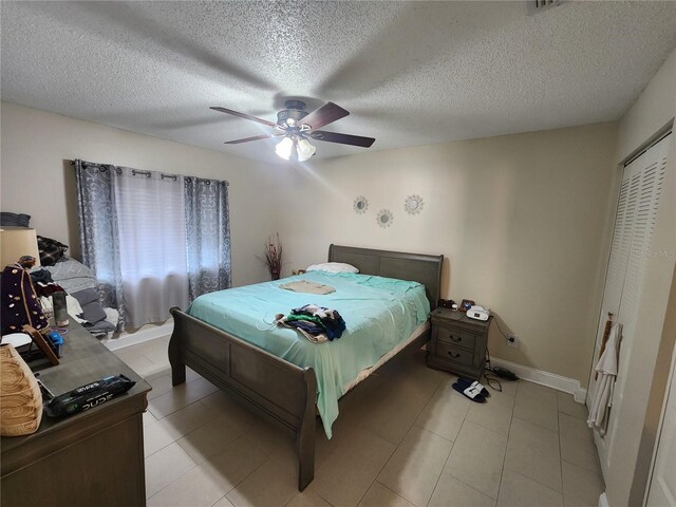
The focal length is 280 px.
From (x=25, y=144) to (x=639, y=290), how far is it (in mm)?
4815

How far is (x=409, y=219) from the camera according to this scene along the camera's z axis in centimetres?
354

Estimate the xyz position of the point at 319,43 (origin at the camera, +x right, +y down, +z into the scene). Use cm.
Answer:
(-10, -113, 150)

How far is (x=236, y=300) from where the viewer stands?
2.53m

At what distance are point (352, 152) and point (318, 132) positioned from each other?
5.67 ft

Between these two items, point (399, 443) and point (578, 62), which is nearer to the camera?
point (578, 62)

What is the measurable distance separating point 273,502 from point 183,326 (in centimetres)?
157

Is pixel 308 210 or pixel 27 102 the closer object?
pixel 27 102

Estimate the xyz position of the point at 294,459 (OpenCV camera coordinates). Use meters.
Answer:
(-0.29, 1.38, 1.85)

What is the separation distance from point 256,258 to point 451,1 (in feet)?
13.8

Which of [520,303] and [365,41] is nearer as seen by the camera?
[365,41]

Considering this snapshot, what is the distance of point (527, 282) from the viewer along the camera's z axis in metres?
2.83

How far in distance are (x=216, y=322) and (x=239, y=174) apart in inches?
107

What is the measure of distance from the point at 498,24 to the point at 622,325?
6.32 ft

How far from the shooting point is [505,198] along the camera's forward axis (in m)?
2.90

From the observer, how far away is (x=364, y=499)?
5.25ft

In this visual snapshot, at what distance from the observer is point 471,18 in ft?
4.21

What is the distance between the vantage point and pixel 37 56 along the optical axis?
1.69 m

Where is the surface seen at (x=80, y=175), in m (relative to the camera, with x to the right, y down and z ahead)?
(-2.60, -0.79, 2.81)

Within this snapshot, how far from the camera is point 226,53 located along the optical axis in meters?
1.62

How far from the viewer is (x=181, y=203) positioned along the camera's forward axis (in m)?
3.65

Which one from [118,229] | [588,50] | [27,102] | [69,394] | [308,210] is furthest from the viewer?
[308,210]

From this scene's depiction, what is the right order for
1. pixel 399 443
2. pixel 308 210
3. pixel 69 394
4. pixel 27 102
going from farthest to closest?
1. pixel 308 210
2. pixel 27 102
3. pixel 399 443
4. pixel 69 394
